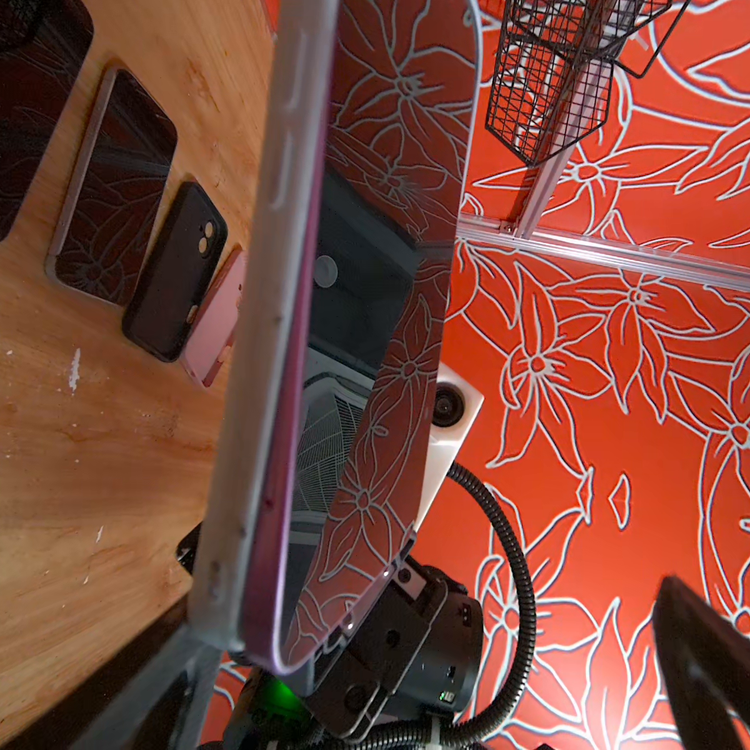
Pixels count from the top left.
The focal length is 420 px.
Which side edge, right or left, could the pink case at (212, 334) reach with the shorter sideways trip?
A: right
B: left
B: left

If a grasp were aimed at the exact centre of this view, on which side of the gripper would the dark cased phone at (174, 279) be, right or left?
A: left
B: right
A: left

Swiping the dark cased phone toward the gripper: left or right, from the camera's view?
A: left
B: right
B: right

